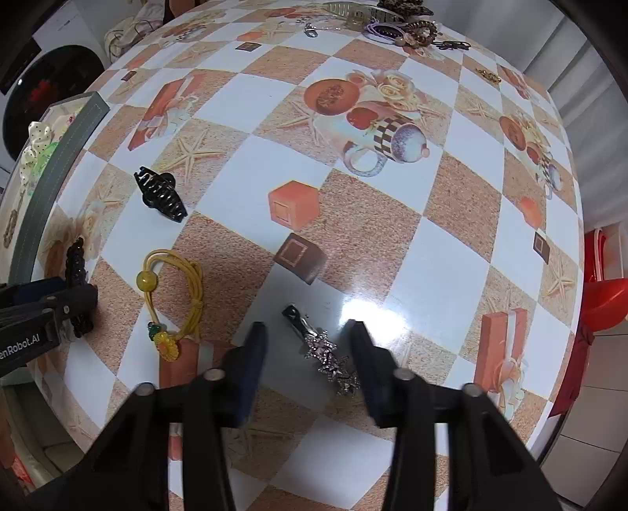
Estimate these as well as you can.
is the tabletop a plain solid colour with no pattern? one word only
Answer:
no
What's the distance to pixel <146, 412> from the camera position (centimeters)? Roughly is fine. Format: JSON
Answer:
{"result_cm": 5}
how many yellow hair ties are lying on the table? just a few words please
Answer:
one yellow hair tie
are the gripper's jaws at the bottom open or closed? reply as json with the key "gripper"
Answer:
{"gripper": "open"}
